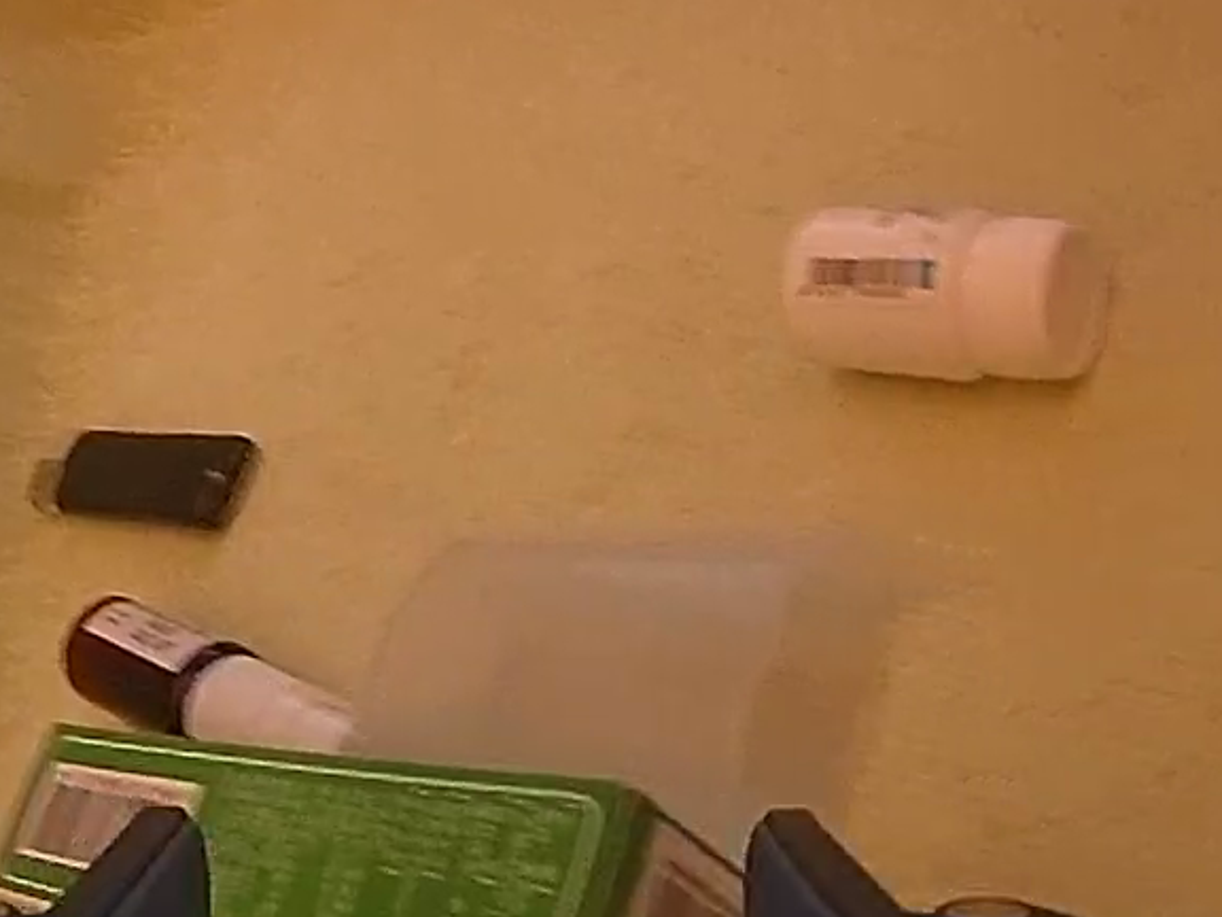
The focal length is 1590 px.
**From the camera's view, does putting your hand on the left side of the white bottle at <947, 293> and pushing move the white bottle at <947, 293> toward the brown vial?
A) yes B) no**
B)

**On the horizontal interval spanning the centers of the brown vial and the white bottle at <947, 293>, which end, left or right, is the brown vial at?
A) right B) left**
B)

